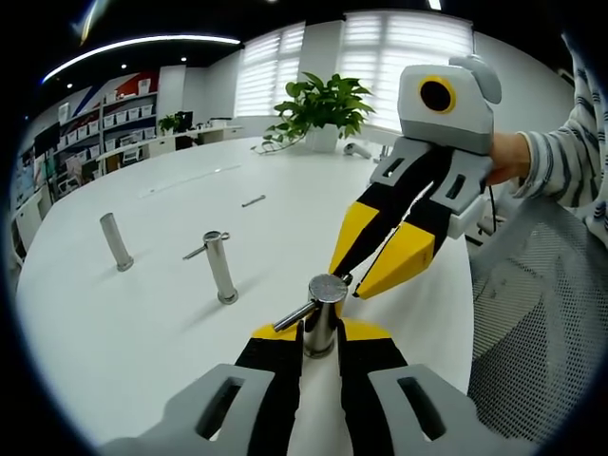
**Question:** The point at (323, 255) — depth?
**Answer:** approximately 22 centimetres

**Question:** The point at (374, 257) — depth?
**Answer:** approximately 23 centimetres

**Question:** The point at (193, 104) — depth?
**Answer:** approximately 356 centimetres

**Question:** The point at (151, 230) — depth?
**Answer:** approximately 22 centimetres

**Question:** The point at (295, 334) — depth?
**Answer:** approximately 9 centimetres

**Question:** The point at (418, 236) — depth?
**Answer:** approximately 10 centimetres

